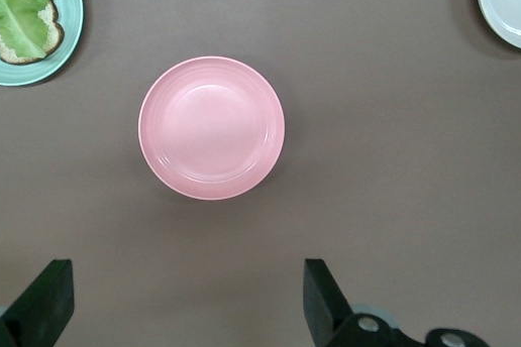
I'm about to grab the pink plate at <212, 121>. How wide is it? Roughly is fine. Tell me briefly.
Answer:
20 cm
